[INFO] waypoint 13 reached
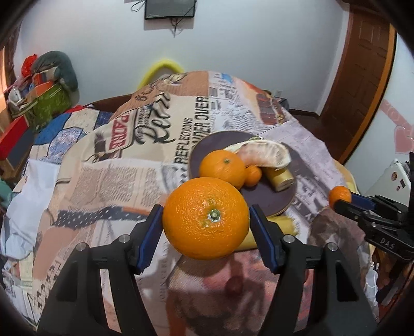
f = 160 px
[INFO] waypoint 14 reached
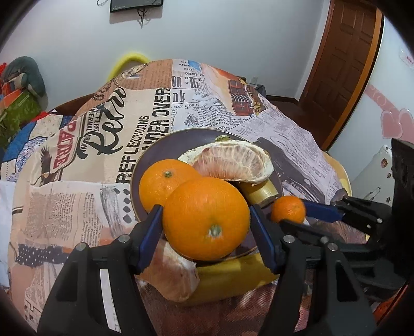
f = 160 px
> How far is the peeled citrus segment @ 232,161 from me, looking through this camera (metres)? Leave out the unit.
0.176
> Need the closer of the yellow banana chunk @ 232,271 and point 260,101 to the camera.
yellow banana chunk @ 232,271
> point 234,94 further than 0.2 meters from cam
Yes
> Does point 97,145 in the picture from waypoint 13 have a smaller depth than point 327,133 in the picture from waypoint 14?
Yes
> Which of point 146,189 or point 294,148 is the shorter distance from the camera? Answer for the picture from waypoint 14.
point 146,189
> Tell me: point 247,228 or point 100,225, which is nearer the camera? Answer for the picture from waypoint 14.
point 247,228
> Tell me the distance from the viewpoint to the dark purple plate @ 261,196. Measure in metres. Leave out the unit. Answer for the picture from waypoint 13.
0.244
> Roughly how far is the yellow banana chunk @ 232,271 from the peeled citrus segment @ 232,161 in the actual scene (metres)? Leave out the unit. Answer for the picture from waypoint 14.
0.115
